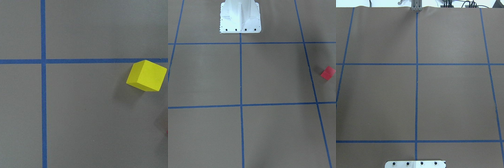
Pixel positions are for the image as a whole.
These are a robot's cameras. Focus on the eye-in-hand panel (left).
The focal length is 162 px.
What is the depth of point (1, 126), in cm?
35.3
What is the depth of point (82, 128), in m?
0.36
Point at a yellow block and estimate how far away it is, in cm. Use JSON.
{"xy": [146, 75], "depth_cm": 32.2}
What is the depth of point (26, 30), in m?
0.36
